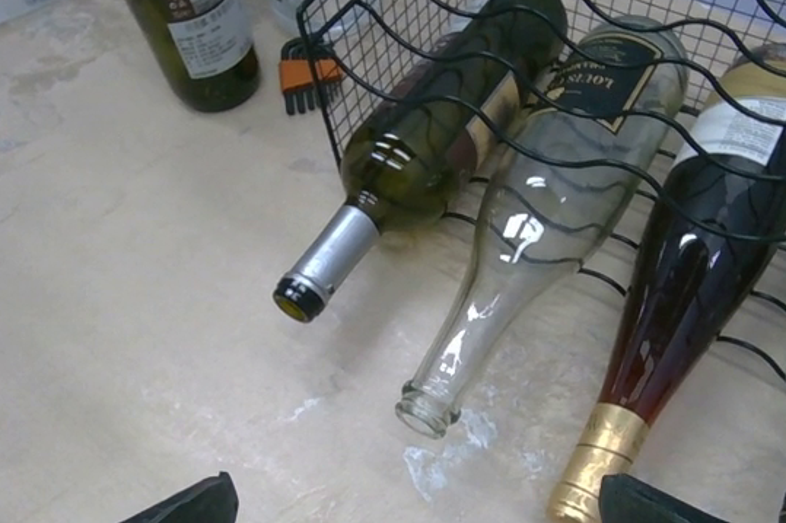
[request] Reading the photo as a north-up map, which of the gold cap @ (614,430) or the green wine bottle @ (185,8) would you reach first when walking in from its southern edge?
Options: the green wine bottle | the gold cap
[reply] the gold cap
[request] With a dark bar growing down from the image's top, would the green wine bottle @ (185,8) stay uncovered longer than the gold cap @ (614,430)?
Options: no | yes
[reply] no
[request] Pushed sideways the short way to the frame's border, which border does the gold cap @ (614,430) hit, right or left?
Options: right | left
[reply] right
[request] To line the gold cap @ (614,430) up horizontally with the green wine bottle @ (185,8) in the image, which way should it not slide, right or left?
Options: right | left
[reply] right
[request] To open up the sideways distance to the green wine bottle @ (185,8), should the arm shift left or right as seen by the wrist camera?
Options: right | left
[reply] right
